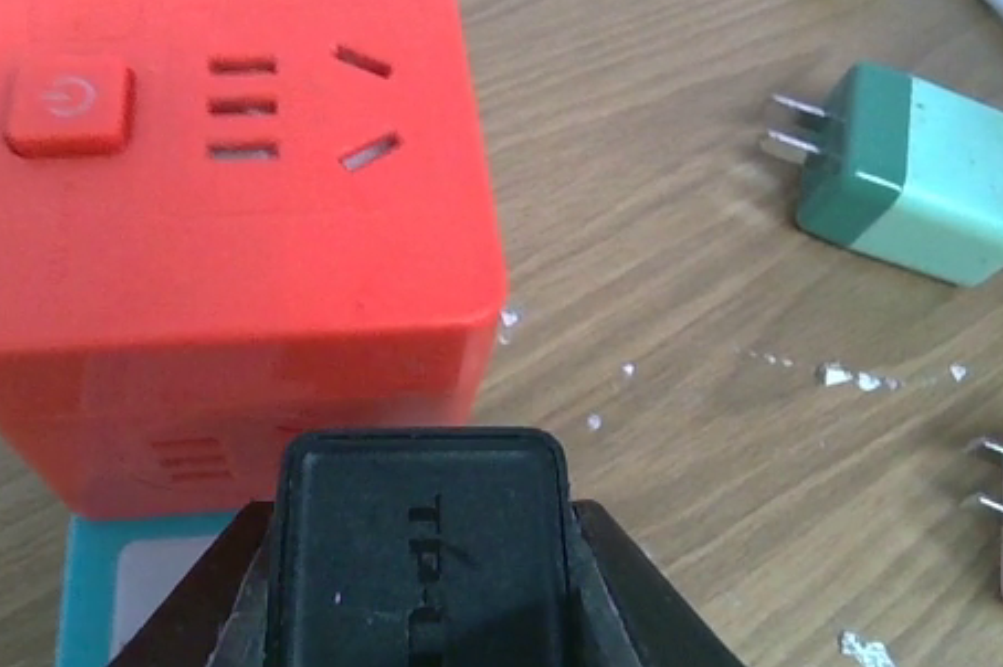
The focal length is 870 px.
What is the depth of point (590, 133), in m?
0.221
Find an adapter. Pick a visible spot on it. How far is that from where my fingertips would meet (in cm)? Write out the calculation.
Where the fingertips would meet: at (430, 558), depth ≈ 9.5 cm
Adapter: at (920, 173), depth ≈ 19.1 cm
Ahead = object depth − fingertip depth = 19.1 − 9.5 = 9.6 cm
Right of the fingertips ≈ 11.0 cm
Down from the fingertips ≈ -5.1 cm
Straight-line distance = √(ahead² + right² + down²) = √(9.6² + 11.0² + (-5.1)²) = 15.5 cm
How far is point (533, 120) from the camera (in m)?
0.221
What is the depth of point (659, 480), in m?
0.176
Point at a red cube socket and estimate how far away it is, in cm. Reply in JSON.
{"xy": [213, 244], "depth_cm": 8.9}
